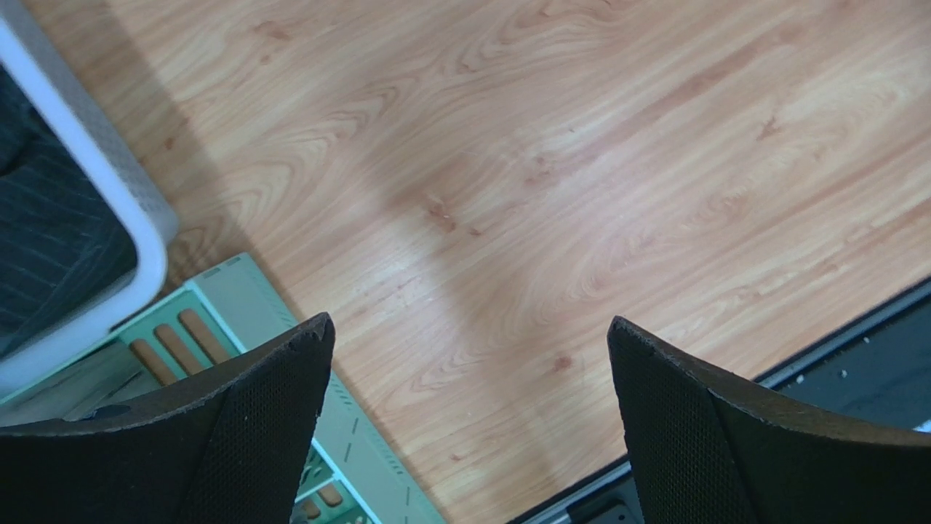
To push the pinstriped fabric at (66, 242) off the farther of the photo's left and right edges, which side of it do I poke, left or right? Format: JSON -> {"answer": "left"}
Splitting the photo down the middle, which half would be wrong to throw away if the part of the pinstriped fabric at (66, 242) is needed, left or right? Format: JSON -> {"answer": "left"}
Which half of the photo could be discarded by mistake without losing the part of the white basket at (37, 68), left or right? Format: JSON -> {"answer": "right"}
